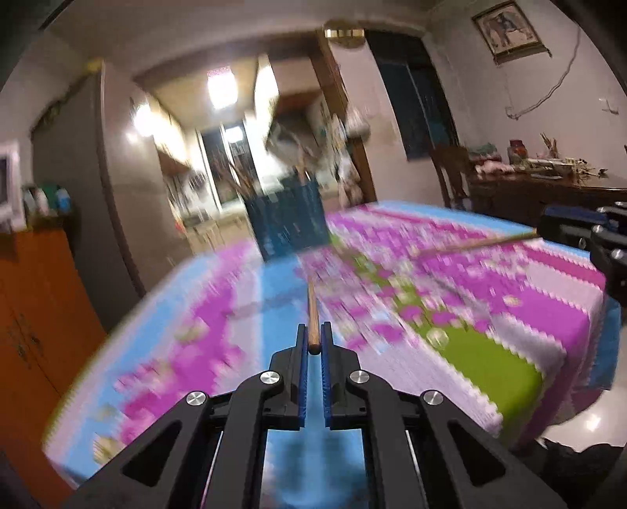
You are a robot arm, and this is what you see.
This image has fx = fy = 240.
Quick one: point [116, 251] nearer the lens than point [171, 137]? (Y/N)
Y
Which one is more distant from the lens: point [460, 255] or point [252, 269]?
Point [252, 269] is the more distant one.
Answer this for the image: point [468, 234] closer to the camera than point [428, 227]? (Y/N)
Y
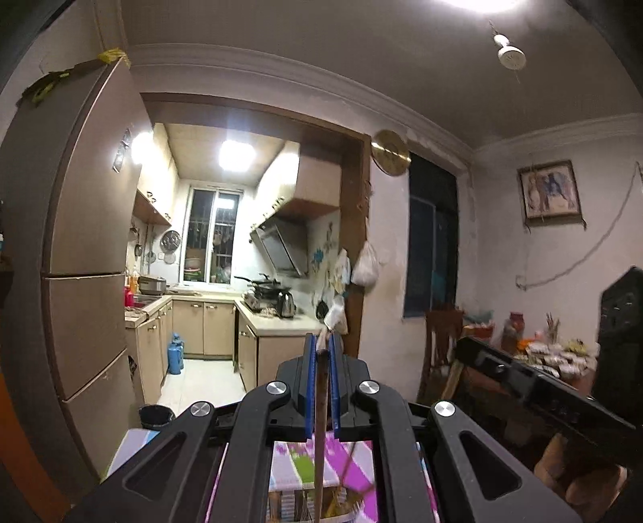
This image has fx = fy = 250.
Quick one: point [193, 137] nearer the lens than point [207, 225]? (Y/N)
Y
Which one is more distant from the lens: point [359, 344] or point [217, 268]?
Point [217, 268] is the more distant one.
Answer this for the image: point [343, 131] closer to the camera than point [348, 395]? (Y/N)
N
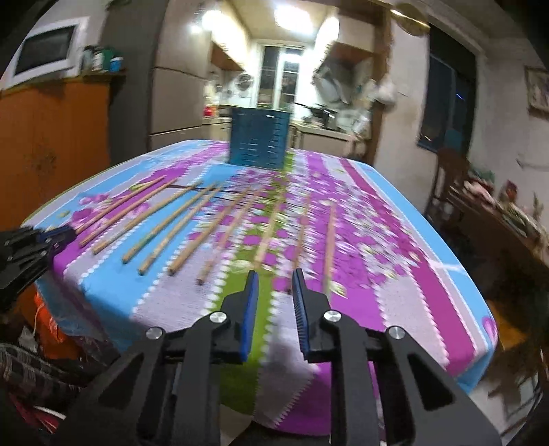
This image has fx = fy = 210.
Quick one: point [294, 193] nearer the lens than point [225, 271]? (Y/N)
N
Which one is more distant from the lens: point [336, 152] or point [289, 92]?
Point [289, 92] is the more distant one.
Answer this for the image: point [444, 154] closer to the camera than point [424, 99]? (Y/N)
N
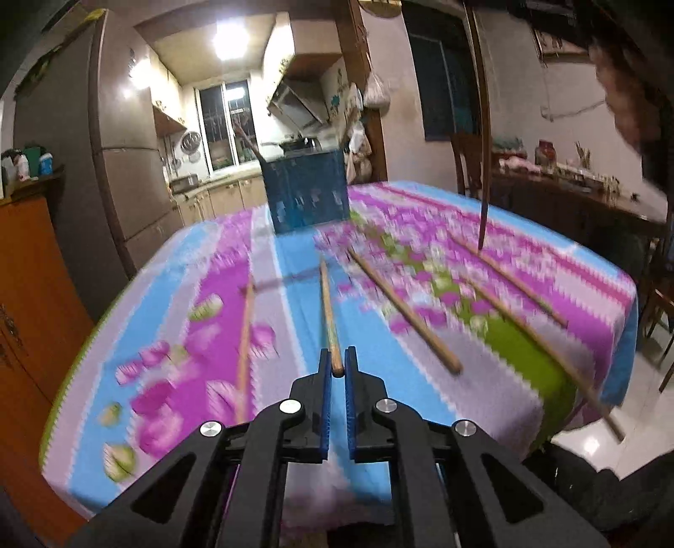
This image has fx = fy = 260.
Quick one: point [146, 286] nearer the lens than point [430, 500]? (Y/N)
N
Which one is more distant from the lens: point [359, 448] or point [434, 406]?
Point [434, 406] is the more distant one.
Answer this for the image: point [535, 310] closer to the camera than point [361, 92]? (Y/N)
Y
